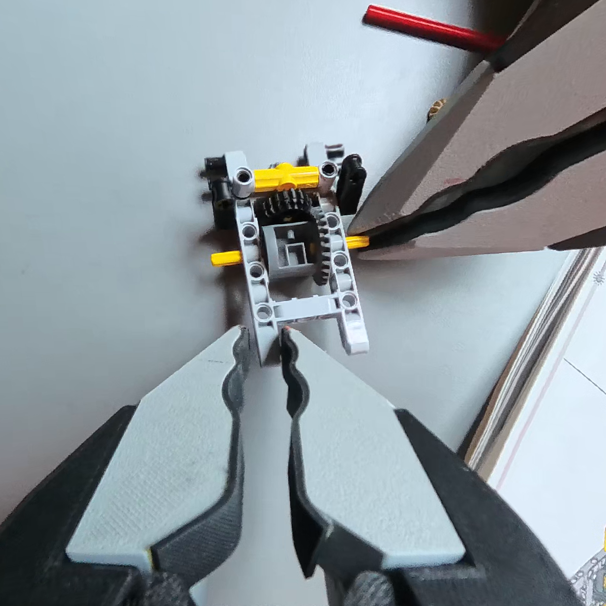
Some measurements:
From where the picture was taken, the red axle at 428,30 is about 19.4 centimetres away.
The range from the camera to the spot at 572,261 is 20.1 centimetres.
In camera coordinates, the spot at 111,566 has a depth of 5.4 centimetres.
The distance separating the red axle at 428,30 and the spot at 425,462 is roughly 18.5 centimetres.
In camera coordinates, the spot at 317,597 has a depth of 15.4 centimetres.
